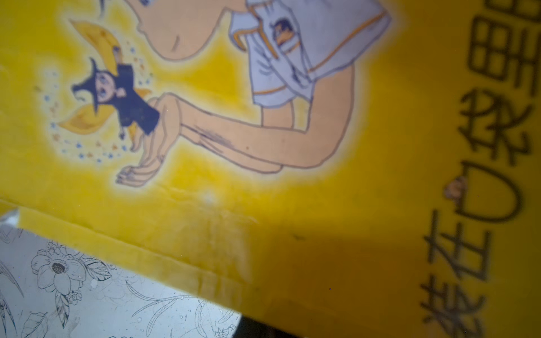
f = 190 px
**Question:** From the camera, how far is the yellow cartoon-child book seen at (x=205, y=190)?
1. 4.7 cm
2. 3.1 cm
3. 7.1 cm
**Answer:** 3

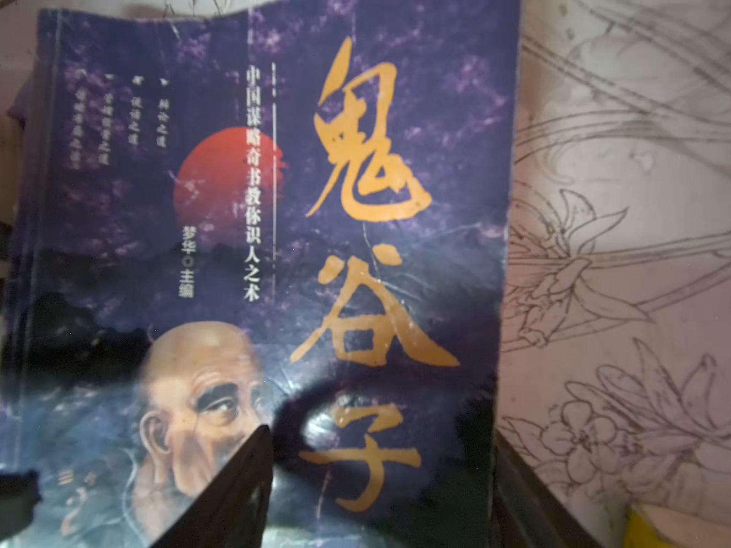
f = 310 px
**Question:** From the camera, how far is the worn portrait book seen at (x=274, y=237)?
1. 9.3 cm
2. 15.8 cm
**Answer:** 1

